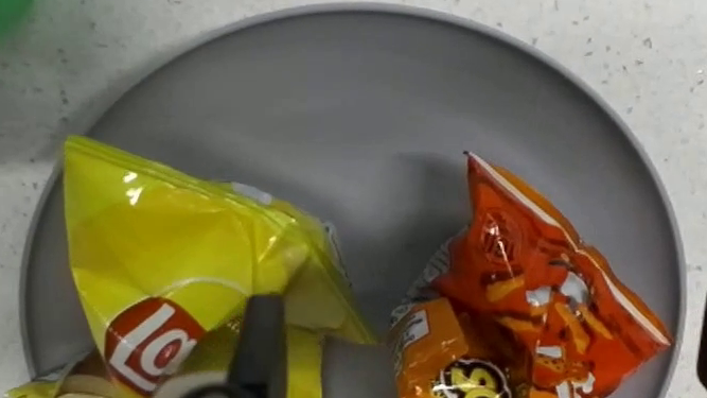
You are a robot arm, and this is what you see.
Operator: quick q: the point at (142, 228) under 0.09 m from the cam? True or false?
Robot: false
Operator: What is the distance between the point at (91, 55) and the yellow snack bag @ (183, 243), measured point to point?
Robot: 0.092 m
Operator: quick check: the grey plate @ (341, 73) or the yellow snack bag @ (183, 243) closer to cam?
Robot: the yellow snack bag
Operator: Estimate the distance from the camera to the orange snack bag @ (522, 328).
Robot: 0.253 m
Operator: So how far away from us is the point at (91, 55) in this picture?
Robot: 0.285 m
